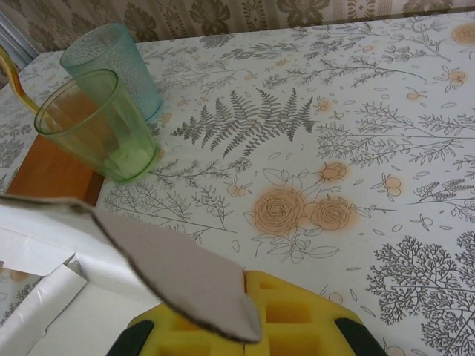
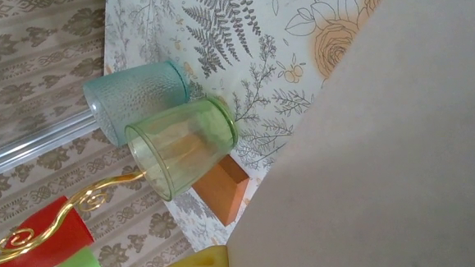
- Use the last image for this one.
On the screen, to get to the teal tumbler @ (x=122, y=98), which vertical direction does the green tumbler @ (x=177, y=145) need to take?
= up
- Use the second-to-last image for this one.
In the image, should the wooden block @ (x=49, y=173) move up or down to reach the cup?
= up
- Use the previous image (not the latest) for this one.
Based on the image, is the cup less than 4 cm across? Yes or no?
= no
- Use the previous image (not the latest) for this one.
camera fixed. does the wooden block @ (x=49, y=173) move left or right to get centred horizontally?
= right
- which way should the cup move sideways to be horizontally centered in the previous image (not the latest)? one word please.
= right
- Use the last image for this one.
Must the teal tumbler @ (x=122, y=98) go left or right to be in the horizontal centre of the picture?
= right
